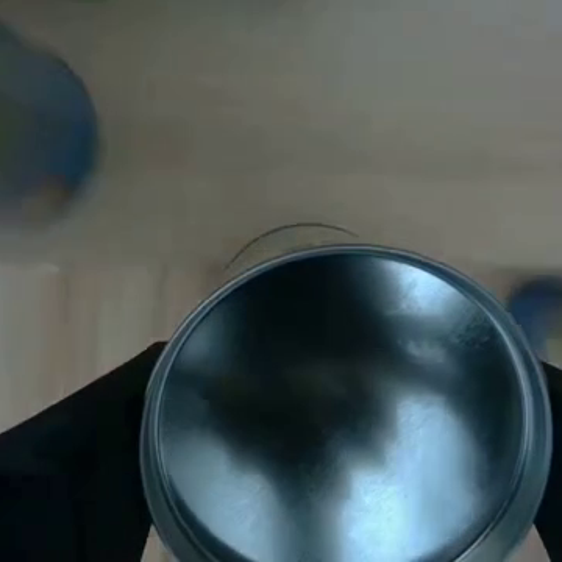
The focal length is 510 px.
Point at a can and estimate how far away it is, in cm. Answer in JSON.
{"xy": [344, 406], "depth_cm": 8.8}
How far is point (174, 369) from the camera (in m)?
0.09
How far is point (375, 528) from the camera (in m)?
0.09
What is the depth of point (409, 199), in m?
0.19
